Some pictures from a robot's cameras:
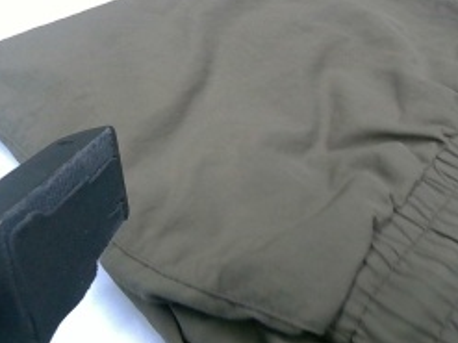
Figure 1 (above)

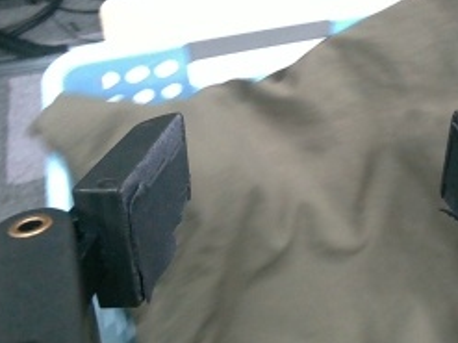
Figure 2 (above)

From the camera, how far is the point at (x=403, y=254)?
approx. 20.0 cm
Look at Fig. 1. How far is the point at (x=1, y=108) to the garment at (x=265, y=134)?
approx. 11.8 cm
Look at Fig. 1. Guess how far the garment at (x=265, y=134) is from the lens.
approx. 18.4 cm
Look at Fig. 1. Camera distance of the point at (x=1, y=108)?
approx. 19.2 cm
